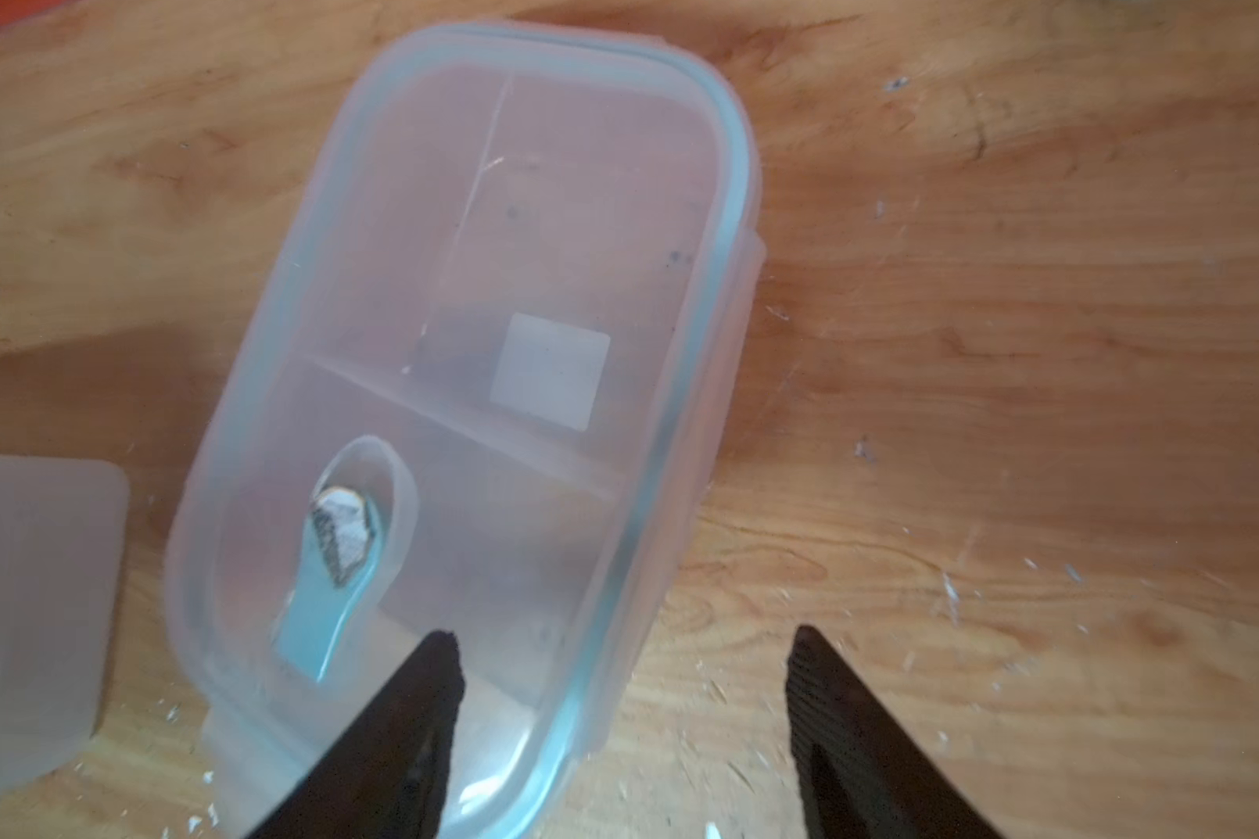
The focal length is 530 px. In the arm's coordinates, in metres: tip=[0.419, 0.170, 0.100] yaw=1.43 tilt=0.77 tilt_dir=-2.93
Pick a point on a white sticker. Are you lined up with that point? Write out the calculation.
White sticker: at (550, 372)
Spot straight below the gripper: (706, 589)
Error right in the image ≈ -0.059 m
Error up in the image ≈ 0.071 m
Image right, in the arm's axes = (cos(yaw), sin(yaw)) = (cos(1.43), sin(1.43)) = (0.140, 0.990)
Image up, in the arm's axes = (-sin(yaw), cos(yaw)) = (-0.990, 0.140)
Move = error right · image right + error up · image up = -0.059 · (0.140, 0.990) + 0.071 · (-0.990, 0.140) = (-0.079, -0.048) m
New position = tip + move = (0.419, 0.170) + (-0.079, -0.048) = (0.340, 0.122) m
Length of the move = √((-0.079)² + (-0.048)²) = 0.092 m
Lined up (within 0.02 m)? 0.092 ≥ 0.02, so no
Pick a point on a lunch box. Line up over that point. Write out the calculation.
Lunch box: at (489, 308)
Spot straight below the gripper: (706, 589)
Error right in the image ≈ -0.087 m
Error up in the image ≈ 0.099 m
Image right, in the arm's axes = (cos(yaw), sin(yaw)) = (cos(1.43), sin(1.43)) = (0.140, 0.990)
Image up, in the arm's axes = (-sin(yaw), cos(yaw)) = (-0.990, 0.140)
Move = error right · image right + error up · image up = -0.087 · (0.140, 0.990) + 0.099 · (-0.990, 0.140) = (-0.110, -0.072) m
New position = tip + move = (0.419, 0.170) + (-0.110, -0.072) = (0.309, 0.098) m
Length of the move = √((-0.110)² + (-0.072)²) = 0.131 m
Already lined up (within 0.02 m)? 0.131 ≥ 0.02, so no
